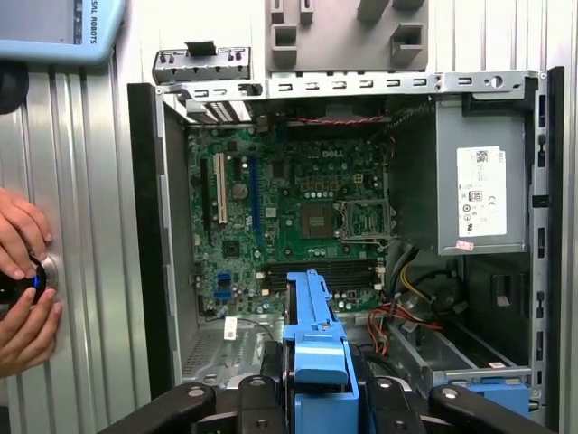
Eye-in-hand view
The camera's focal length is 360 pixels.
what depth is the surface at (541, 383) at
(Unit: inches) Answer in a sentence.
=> The surface at (541, 383) has a depth from the camera of 12.4 in.
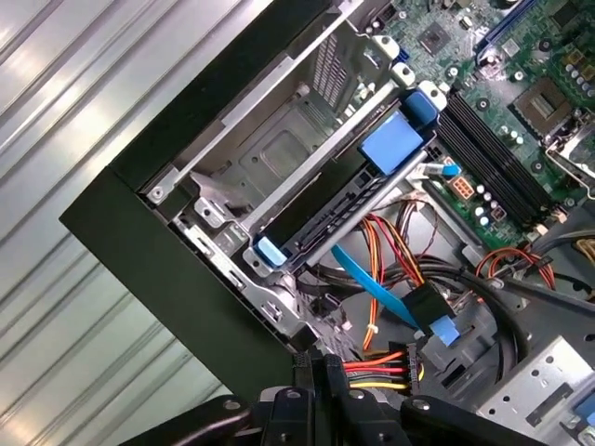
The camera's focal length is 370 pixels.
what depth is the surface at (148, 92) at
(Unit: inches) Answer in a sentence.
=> The surface at (148, 92) has a depth from the camera of 13.3 in.
